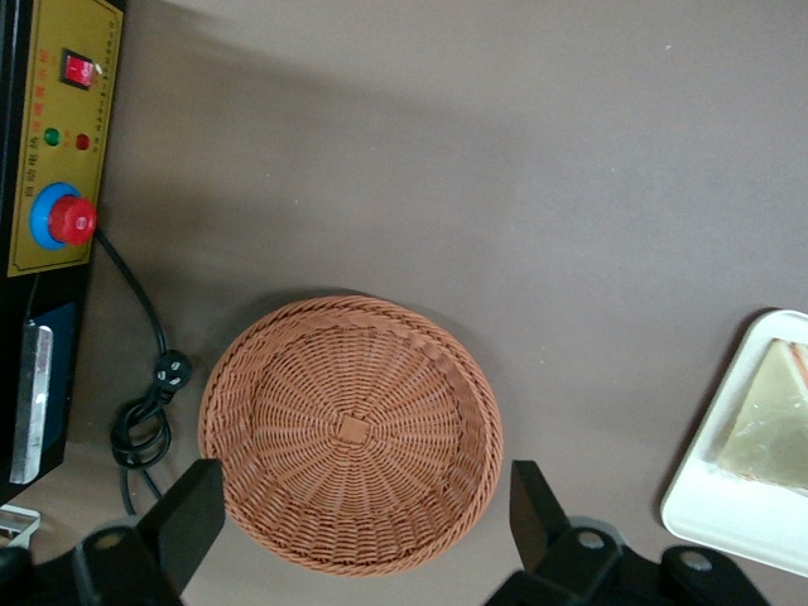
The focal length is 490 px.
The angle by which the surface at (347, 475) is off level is 0 degrees.
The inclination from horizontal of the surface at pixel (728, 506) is 0 degrees.
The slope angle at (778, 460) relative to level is 2 degrees.
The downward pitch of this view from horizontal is 78 degrees.
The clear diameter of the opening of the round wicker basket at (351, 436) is 27.1 centimeters.
